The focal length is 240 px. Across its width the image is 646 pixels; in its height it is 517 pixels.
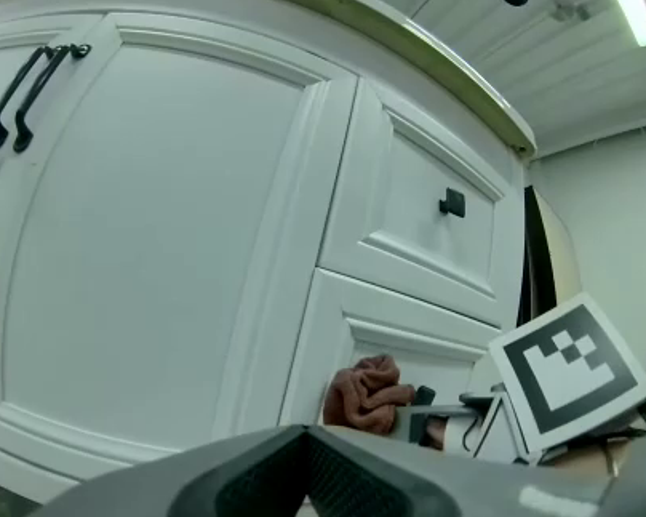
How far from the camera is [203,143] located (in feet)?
0.59

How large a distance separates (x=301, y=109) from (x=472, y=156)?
243 millimetres

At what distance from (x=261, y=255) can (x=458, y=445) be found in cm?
18.6

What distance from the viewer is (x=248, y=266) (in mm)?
179

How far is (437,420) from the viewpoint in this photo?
0.414ft

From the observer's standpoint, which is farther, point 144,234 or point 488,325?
point 488,325

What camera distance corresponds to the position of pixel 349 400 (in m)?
0.16

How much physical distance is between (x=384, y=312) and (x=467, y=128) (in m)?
0.31

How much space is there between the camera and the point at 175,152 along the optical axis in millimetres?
170

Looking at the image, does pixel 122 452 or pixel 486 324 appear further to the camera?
pixel 486 324

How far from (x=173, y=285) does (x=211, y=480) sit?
0.465 feet

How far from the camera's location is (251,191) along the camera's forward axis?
190mm

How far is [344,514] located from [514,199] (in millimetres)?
467

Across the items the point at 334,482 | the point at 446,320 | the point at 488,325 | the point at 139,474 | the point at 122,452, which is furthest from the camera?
the point at 488,325

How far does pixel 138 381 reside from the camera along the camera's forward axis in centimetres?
13.2

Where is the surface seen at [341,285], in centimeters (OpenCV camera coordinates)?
(1.6, 2.2, 20.0)

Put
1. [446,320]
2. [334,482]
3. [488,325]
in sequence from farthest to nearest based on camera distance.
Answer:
[488,325] > [446,320] > [334,482]

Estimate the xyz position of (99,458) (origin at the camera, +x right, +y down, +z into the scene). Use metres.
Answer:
(-0.175, 0.149, 0.100)

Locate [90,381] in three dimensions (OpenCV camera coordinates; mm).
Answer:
(-173, 84, 116)

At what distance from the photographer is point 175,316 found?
0.501 feet

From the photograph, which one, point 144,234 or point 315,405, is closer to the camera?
point 144,234

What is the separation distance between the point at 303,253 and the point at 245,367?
10.1 centimetres

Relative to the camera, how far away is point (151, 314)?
0.15 meters
